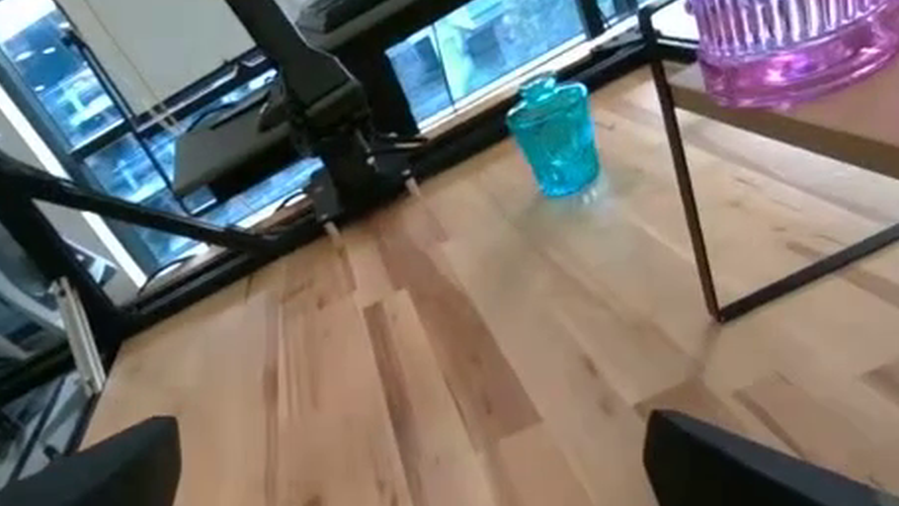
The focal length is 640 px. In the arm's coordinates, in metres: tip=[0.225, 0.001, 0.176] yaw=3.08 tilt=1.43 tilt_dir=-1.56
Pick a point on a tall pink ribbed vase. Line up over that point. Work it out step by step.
Tall pink ribbed vase: at (801, 32)
Where the gripper would land: below the picture
Gap right in the picture: about 0.150 m
Gap up in the picture: about 0.154 m
Picture right, in the arm's axes = (cos(yaw), sin(yaw)) = (cos(3.08), sin(3.08)) = (-0.998, 0.062)
Picture up, in the arm's axes = (-sin(yaw), cos(yaw)) = (-0.062, -0.998)
Move = gap right * picture right + gap up * picture up = 0.150 * (-0.998, 0.062) + 0.154 * (-0.062, -0.998) = (-0.159, -0.144) m
Goal = tip + move = (0.225, 0.001) + (-0.159, -0.144) = (0.066, -0.143) m
Distance to move = sqrt((-0.159)^2 + (-0.144)^2) = 0.215 m
Lined up to begin with (within 0.02 m)? 0.215 >= 0.02, so no
